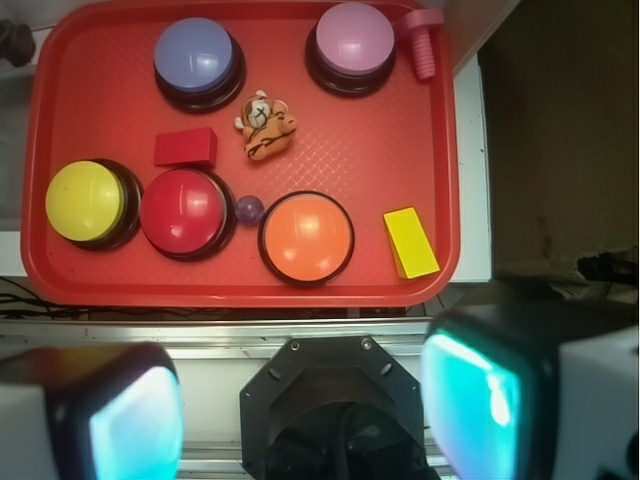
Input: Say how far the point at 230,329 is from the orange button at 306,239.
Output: Approx. 10.4 cm.
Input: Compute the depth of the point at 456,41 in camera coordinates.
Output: Approx. 29.0 cm.
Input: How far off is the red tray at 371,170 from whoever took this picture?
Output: Approx. 30.6 cm.
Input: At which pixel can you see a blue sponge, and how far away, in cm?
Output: Not visible.
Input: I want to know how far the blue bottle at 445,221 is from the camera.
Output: Not in this picture.
